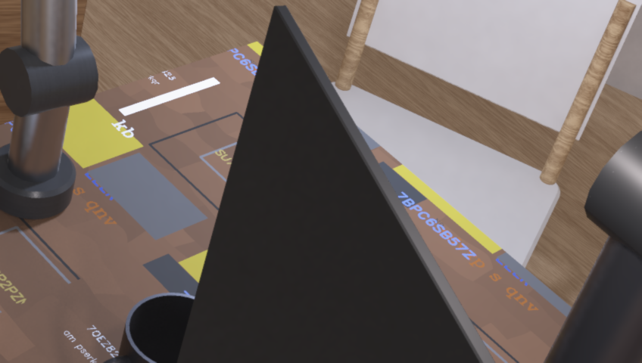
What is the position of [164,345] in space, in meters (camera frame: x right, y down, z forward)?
(-0.134, 0.140, 1.255)

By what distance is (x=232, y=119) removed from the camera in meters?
1.581

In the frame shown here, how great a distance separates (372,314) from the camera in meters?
0.786

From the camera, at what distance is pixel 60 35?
1284 mm

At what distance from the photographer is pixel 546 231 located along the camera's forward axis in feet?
10.150

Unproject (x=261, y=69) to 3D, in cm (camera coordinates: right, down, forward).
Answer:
(-3.6, -6.9, 90.2)

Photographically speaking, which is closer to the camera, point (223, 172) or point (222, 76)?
point (223, 172)

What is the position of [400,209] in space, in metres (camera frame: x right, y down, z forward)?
(0.041, 0.015, 0.759)

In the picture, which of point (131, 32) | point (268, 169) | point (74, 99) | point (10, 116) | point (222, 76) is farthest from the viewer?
point (131, 32)

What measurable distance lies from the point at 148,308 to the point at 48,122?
8.75 inches

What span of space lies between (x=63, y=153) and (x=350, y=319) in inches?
26.38

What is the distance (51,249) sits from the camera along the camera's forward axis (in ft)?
4.468

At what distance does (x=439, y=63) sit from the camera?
2.403 m

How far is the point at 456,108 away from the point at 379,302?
2.609 meters

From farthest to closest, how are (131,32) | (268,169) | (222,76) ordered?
(131,32) → (222,76) → (268,169)

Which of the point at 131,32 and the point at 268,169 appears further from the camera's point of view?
the point at 131,32

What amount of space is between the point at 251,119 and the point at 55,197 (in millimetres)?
501

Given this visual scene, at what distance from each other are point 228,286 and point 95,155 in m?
0.541

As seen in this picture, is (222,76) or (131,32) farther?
(131,32)

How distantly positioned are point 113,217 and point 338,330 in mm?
629

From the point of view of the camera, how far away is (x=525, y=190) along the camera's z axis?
2402 millimetres

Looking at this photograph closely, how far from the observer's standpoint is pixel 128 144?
150.4cm

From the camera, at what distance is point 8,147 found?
1402 millimetres
